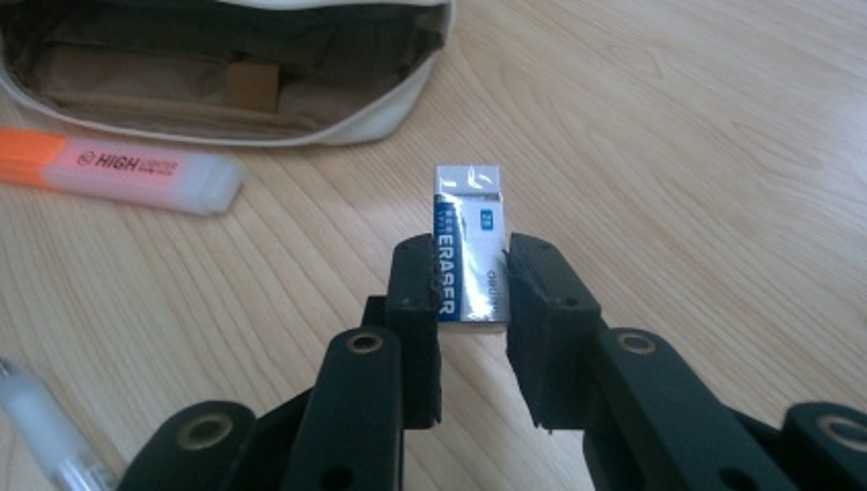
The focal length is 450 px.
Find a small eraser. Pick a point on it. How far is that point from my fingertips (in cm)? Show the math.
Where the fingertips would meet: pixel (467, 270), depth ≈ 11.2 cm
Small eraser: pixel (469, 240), depth ≈ 9.3 cm
Ahead = object depth − fingertip depth = 9.3 − 11.2 = -1.9 cm
Right of the fingertips ≈ -0.1 cm
Down from the fingertips ≈ -0.7 cm
Distance = √(ahead² + right² + down²) = √((-1.9)² + (-0.1)² + (-0.7)²) = 2.0 cm
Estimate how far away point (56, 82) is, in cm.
21.1
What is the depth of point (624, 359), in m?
0.065
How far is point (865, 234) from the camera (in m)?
0.161
